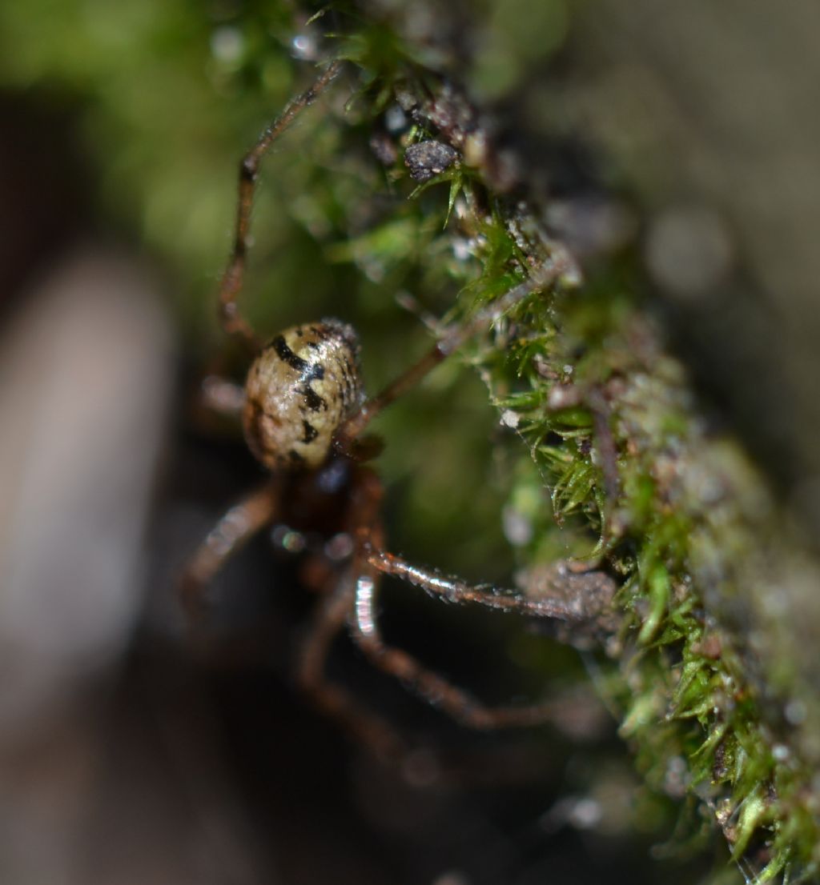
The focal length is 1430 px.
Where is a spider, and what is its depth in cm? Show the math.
Position in the image: (335, 476)
Edges: (240, 168), (458, 720)
Apparent span = √((458 − 240)² + (720 − 168)²) = 593 px
Physical span ≈ 1.1 cm
Distance from the camera = focal length × physical span ÷ apparent span = 1430 × 1.1 ÷ 593 = 2.7 cm
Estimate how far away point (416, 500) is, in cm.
2.8
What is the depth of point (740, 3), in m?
0.022
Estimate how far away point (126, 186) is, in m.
0.030
